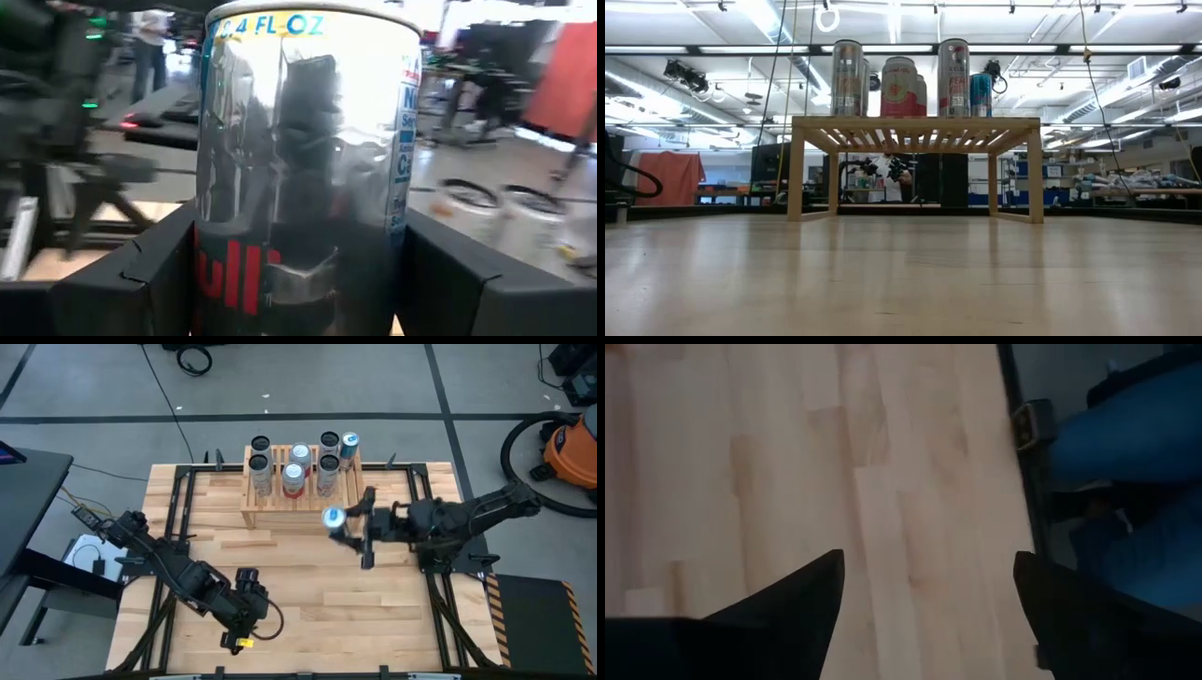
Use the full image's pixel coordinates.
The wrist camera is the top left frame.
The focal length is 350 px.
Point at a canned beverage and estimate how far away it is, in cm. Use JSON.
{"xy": [301, 157], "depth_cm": 6.7}
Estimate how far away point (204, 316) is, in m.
0.076
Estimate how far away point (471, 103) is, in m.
4.884
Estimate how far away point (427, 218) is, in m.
0.086
